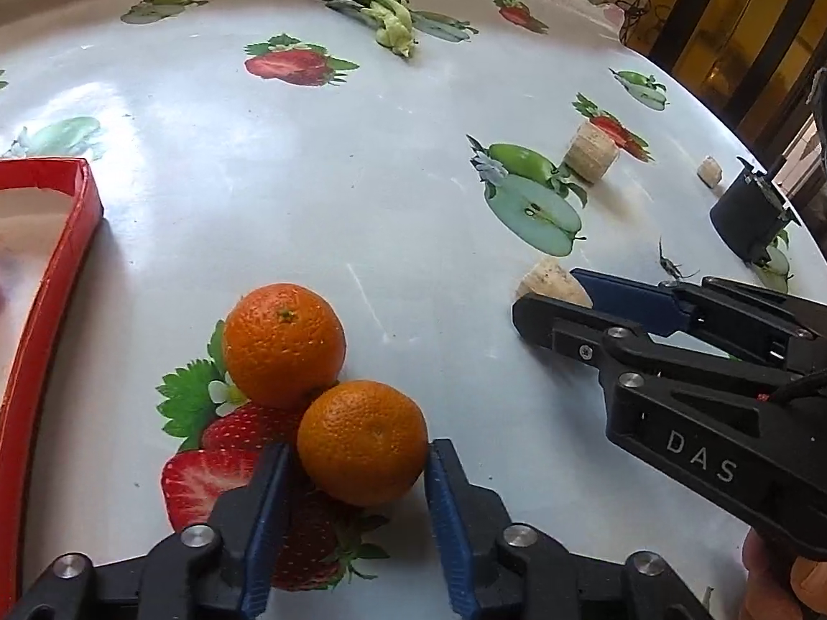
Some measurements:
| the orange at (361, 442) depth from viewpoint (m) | 0.106 |
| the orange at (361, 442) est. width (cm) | 3.4 |
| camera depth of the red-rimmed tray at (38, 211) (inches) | 5.9 |
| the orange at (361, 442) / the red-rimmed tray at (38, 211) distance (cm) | 16.6 |
